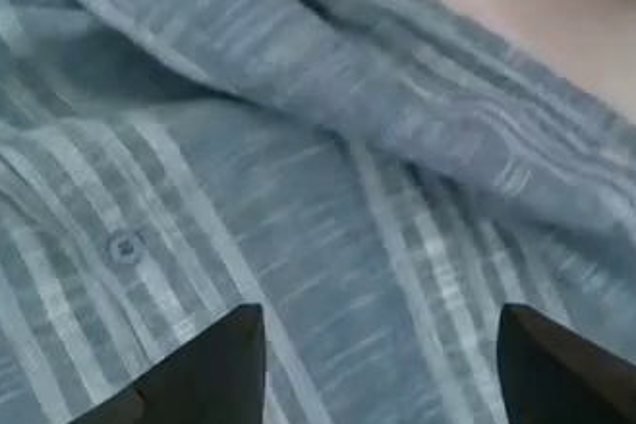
Prompt: TCP to the garment seen at (89,119), side/vertical/depth components, in centimeters? Answer in JSON. Positive means right and up and forward.
Response: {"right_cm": -10.6, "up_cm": 0.7, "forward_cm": 15.9}

